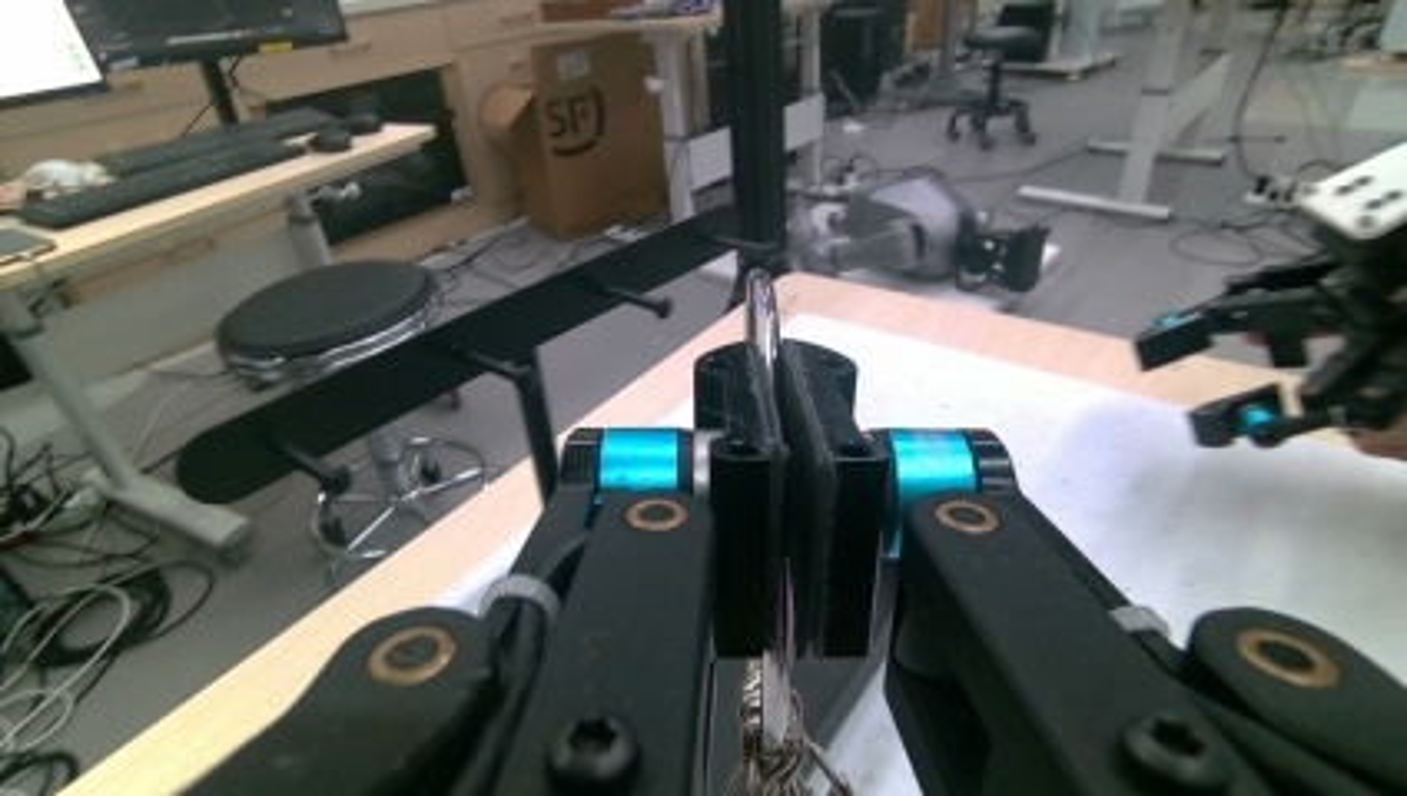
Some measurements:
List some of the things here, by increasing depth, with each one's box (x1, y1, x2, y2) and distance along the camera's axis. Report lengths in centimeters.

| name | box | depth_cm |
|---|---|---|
| wooden desk | [70, 275, 1268, 796] | 35.8 |
| black round stool | [216, 262, 488, 574] | 100.0 |
| wooden desk | [0, 126, 435, 551] | 107.0 |
| black keyboard | [17, 139, 305, 229] | 117.8 |
| black computer mouse | [309, 126, 352, 153] | 134.6 |
| black keyboard | [93, 109, 338, 176] | 150.8 |
| wooden desk | [544, 0, 830, 219] | 221.2 |
| brown cardboard box | [481, 33, 667, 239] | 249.3 |

